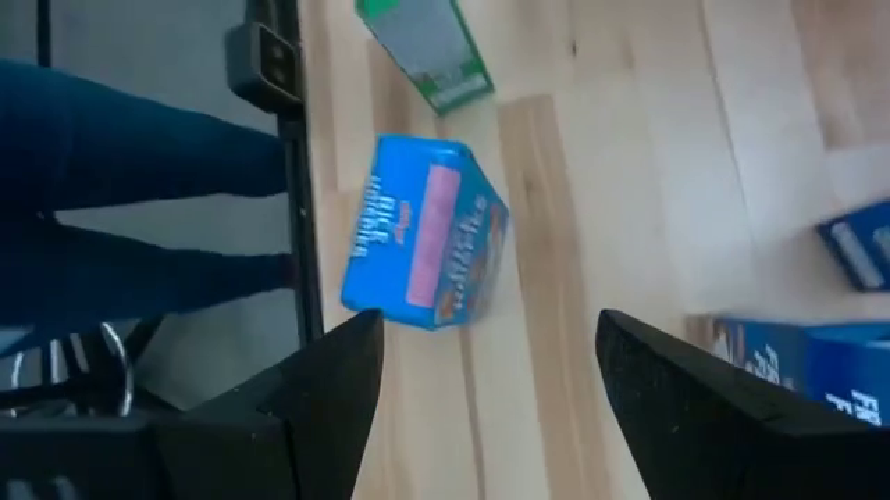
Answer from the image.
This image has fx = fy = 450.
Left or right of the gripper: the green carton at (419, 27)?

Left

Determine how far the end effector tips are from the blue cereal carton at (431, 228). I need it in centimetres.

Roughly 6.9 cm

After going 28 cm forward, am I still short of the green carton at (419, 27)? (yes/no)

No

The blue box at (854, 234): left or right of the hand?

Right

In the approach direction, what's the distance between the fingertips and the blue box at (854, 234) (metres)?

Roughly 0.106 m

